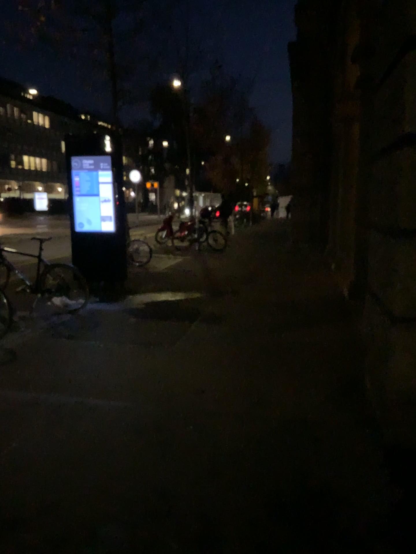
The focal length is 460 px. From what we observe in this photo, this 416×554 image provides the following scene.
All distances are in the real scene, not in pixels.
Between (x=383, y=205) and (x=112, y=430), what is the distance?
2.28 m

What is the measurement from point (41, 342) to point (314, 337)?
9.13 ft

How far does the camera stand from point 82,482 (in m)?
2.39

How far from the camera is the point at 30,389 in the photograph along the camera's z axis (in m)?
3.54

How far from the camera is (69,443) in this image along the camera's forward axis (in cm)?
276

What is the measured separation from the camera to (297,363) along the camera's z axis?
4.17 m

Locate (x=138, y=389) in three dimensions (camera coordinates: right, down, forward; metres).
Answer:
(-0.53, 0.92, 3.58)

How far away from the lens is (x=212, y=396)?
3.50 m

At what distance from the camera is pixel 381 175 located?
3.00m

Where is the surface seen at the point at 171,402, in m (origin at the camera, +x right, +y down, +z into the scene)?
(-0.26, 0.95, 3.37)

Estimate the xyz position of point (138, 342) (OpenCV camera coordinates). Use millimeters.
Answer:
(-701, 728, 4758)

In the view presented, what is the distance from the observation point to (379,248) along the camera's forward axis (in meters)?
3.12

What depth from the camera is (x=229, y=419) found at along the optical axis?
3.11 m

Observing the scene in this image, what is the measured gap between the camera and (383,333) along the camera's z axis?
2934 mm
